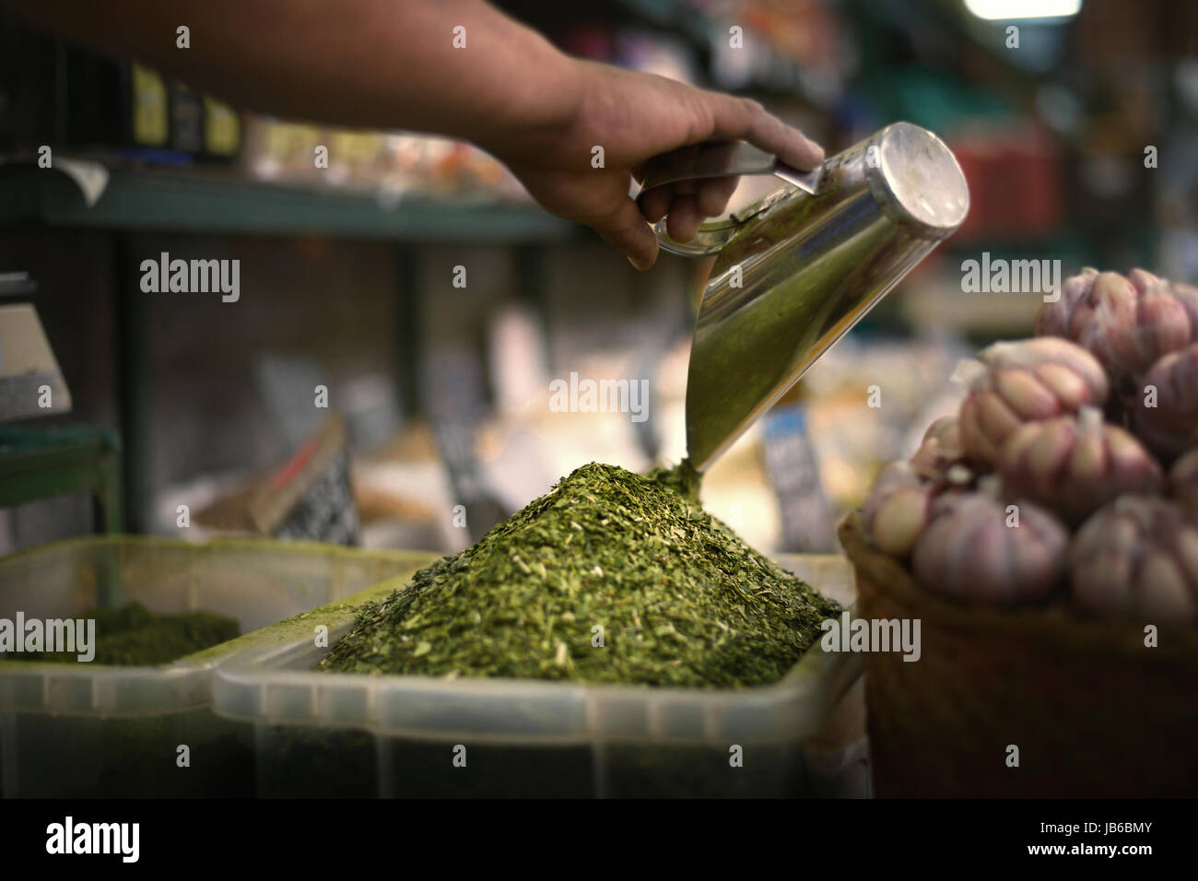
What is the longest measurement of the garlic bulb at (1076, 464), in mm? Digits only.
=> 66
I'd like the distance from the camera to the clear plastic bin at (539, 724). Answer in mm. Digits only.
=> 664
Of the garlic bulb at (1076, 464) and the metal scoop, which lies nearer to the camera?
=> garlic bulb
